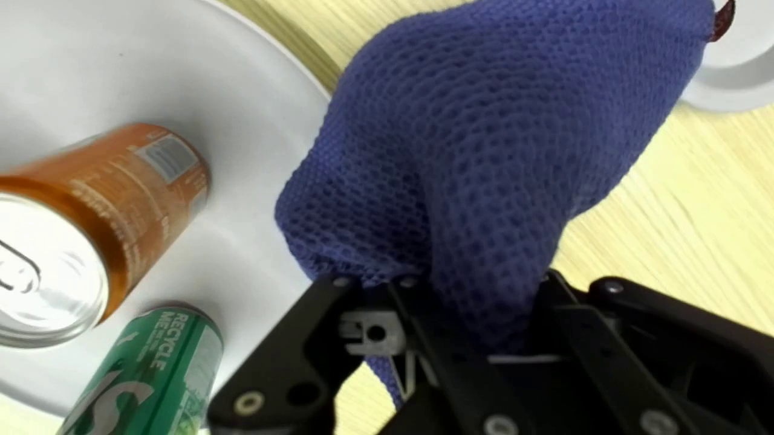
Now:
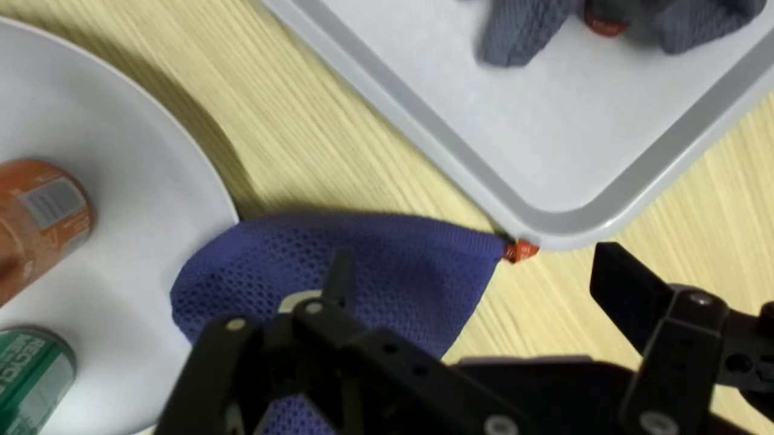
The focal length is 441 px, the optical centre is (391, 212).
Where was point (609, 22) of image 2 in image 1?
out of view
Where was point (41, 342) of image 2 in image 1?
[185, 316]
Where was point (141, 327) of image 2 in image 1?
[276, 287]
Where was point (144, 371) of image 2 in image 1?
hidden
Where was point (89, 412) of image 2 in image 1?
hidden
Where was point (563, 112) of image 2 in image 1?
out of view
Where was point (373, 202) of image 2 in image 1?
hidden
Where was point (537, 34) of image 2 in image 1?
out of view
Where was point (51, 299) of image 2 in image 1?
[183, 272]
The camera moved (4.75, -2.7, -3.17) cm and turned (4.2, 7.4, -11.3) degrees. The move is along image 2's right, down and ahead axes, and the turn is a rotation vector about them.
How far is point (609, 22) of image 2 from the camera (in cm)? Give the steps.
Same point in image 1: out of view, so can't triangulate
Depth by eye ≈ 24.2 cm
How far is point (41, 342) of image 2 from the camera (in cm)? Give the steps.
Same point in image 1: (185, 316)
Lens distortion: small
Corrected for the turn = (185, 316) rotated by (-4.2, -7.4, 11.3) degrees = (85, 307)
Parallax in x = 85 - 41 = 44 px
Pixels from centre = 85 - 391 = -306 px
Depth = (focal length * move right - pixels from centre * move ahead) / parallax = (441 * 4.75 - (-306) * (-3.17)) / 44 = (2094.75 - 970.02) / 44 = 1124.73 / 44 = 25.6 cm
